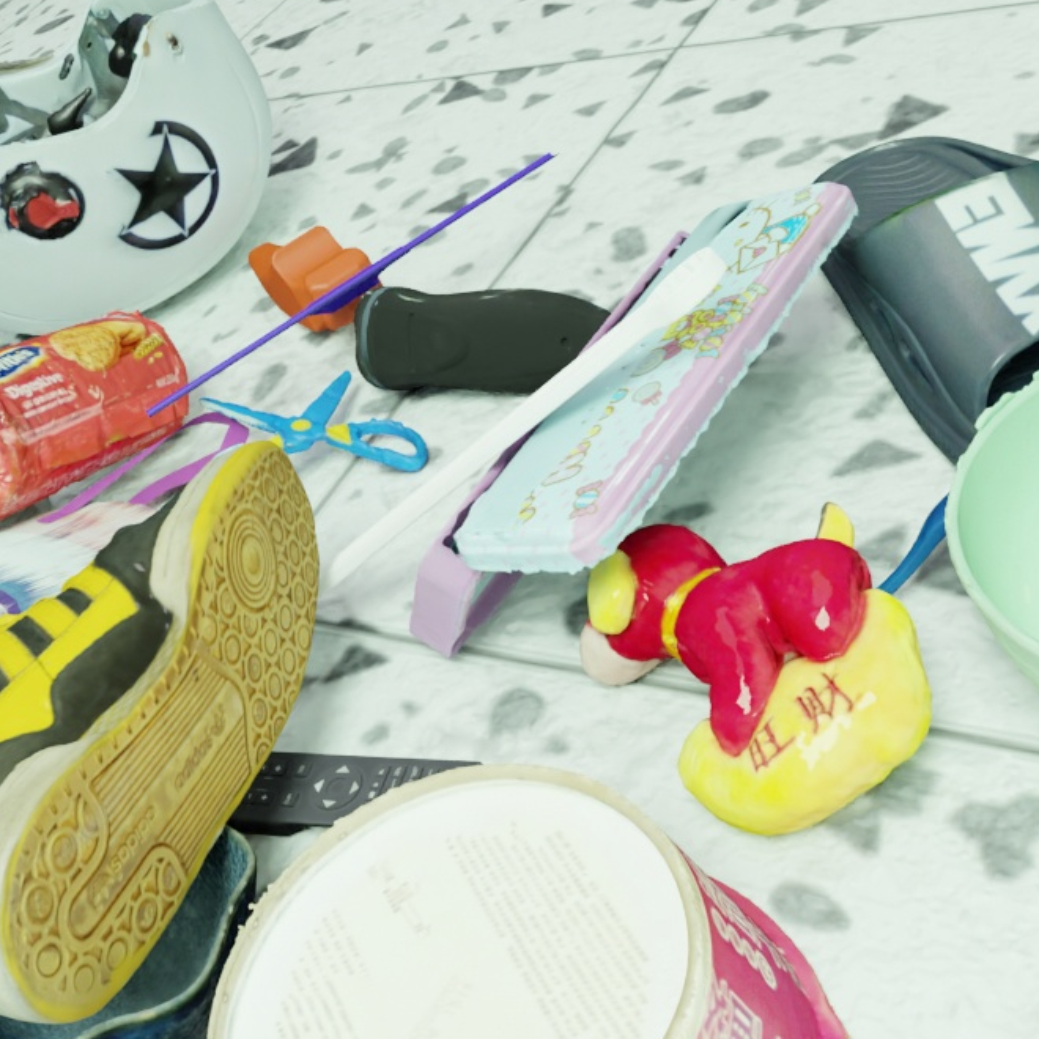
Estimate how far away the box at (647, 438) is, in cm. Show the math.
Edges: (817, 183), (443, 654)
Physical span ≈ 23.5 cm
Span in the image = √((817 − 443)² + (654 − 183)²) = 601 px
Focal length ≈ 1440 px
Depth = focal length × physical span / span in the image = 1440 × 23.5 / 601 = 56.3 cm
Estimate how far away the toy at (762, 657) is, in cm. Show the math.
Edges: (585, 667), (925, 667)
Physical span ≈ 11.2 cm
Span in the image = 925 − 585 = 340 px
Depth = focal length × physical span / span in the image = 1440 × 11.2 / 340 = 47.4 cm
